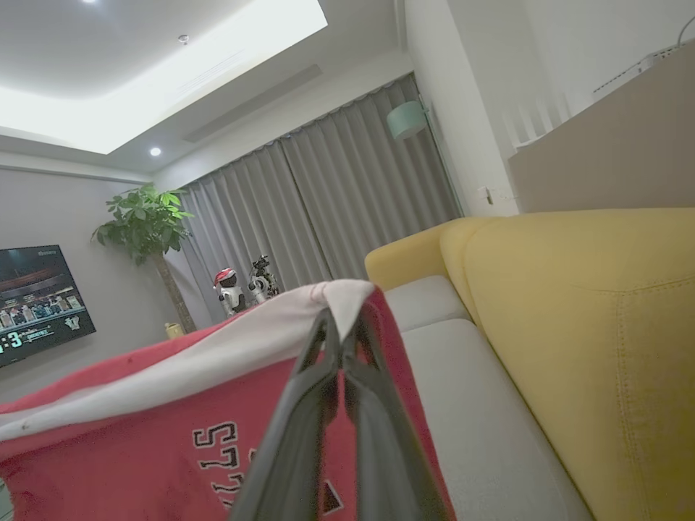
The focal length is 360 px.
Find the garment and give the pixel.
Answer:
(163, 433)

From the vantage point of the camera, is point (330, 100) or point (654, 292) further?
point (330, 100)

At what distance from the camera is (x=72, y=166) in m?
2.984

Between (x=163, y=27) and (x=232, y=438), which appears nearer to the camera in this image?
(x=232, y=438)

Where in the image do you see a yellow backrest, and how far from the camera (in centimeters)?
[635, 325], 36.3 centimeters

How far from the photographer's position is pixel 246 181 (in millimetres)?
3847

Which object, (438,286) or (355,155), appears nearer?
(438,286)

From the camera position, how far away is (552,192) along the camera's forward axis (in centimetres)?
118.9

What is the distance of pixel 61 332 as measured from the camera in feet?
7.772

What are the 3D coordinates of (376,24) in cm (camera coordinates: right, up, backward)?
(23.8, 191.5, -304.2)

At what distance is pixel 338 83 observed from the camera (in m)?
3.542

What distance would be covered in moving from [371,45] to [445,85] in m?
1.452

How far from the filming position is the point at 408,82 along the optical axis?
3489mm

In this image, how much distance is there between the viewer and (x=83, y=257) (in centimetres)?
279.7

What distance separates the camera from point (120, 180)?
11.355ft

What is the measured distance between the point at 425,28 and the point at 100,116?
255.0cm

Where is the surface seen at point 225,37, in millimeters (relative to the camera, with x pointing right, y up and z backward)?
(-860, 1572, -2596)

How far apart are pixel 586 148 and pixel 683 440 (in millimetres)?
737

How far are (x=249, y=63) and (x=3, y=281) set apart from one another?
227.6cm
